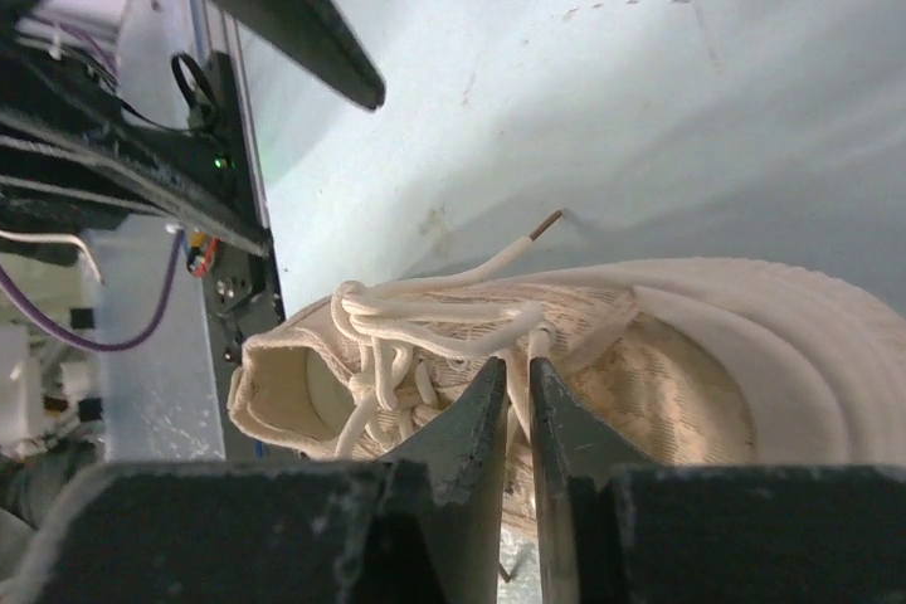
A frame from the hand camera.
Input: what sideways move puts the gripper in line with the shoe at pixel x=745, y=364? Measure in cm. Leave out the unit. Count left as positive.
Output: -5.2
